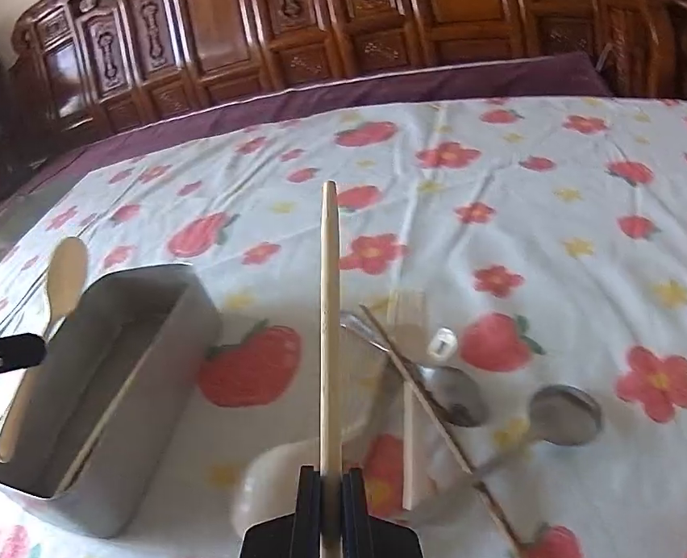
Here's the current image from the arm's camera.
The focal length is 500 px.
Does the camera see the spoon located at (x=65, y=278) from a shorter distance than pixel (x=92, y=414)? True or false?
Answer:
true
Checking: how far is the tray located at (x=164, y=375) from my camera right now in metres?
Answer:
0.312 m
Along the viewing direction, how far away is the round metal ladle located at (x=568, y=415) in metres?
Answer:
0.251 m
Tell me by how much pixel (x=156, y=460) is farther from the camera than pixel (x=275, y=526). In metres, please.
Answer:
0.202 m
